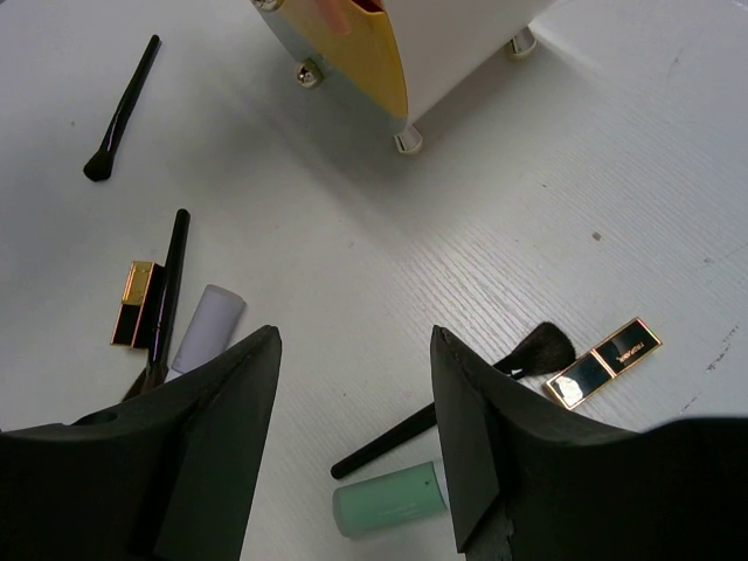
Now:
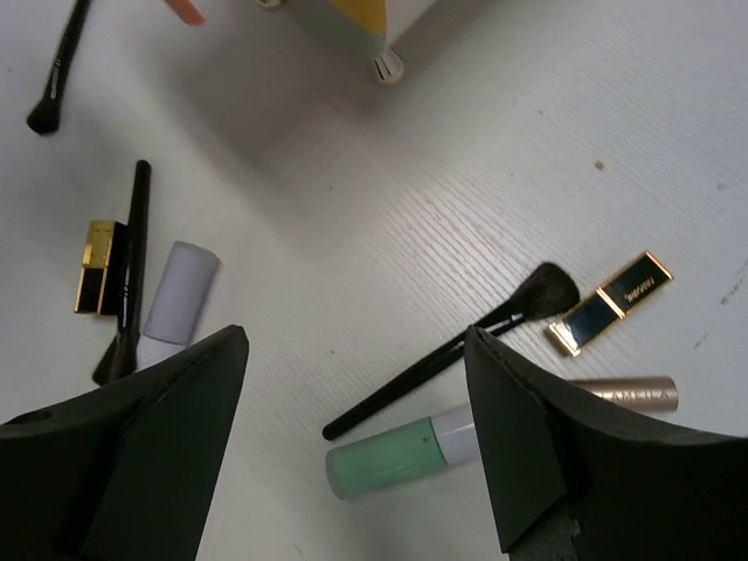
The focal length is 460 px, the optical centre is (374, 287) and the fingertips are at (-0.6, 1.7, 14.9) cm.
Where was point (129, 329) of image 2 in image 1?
[158, 362]
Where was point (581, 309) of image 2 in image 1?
[576, 367]
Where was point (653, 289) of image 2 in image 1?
[644, 352]
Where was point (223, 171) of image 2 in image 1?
[255, 223]
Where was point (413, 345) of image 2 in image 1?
[419, 392]
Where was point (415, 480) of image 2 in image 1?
[415, 522]
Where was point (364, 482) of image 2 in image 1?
[367, 521]
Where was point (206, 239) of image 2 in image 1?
[235, 283]
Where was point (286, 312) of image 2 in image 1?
[304, 355]
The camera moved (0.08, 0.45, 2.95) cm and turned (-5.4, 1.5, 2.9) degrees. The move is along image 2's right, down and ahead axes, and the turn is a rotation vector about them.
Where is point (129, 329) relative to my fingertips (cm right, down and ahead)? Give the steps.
In image 1: (158, 362)
Lens distortion: small
Without the rotation = (158, 362) rotated by (5.4, -1.5, -2.9) degrees = (149, 330)
Shift in x = 149 - 129 = 20 px
Pixels from centre = 149 - 374 = -225 px
Depth = (focal length × move right - pixels from centre × move ahead) / shift = (460 × 0.08 - (-225) × 2.95) / 20 = (36.8 - (-663.75)) / 20 = 700.55 / 20 = 35.0 cm
Right of the camera ≈ -18.9 cm
Down from the camera ≈ 3.2 cm
From the fingertips = (right, down, depth) - fingertips = (-18.9, 3.2, 35.0) - (-0.6, 1.7, 14.9) = (-18.3, 1.5, 20.1) cm
Would the fingertips close on that exact spot? no
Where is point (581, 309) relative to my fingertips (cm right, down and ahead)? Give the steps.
In image 1: (576, 367)
Lens distortion: small
Without the rotation = (576, 367) rotated by (5.4, -1.5, -2.9) degrees = (562, 313)
Shift in x = 562 - 581 = -19 px
Pixels from centre = 562 - 374 = 188 px
Depth = (focal length × move right - pixels from centre × move ahead) / shift = (460 × 0.08 - 188 × 2.95) / (-19) = (36.8 - 554.6) / (-19) = -517.8 / (-19) = 27.3 cm
Right of the camera = (x - centre x) × depth / focal length = (581 - 374) × 27.3 / 460 = 12.3 cm
Down from the camera = (y - centre y) × depth / focal length = (309 - 287) × 27.3 / 460 = 1.3 cm
From the fingertips = (right, down, depth) - fingertips = (12.3, 1.3, 27.3) - (-0.6, 1.7, 14.9) = (12.9, -0.4, 12.4) cm
Would the fingertips close on that exact spot? no
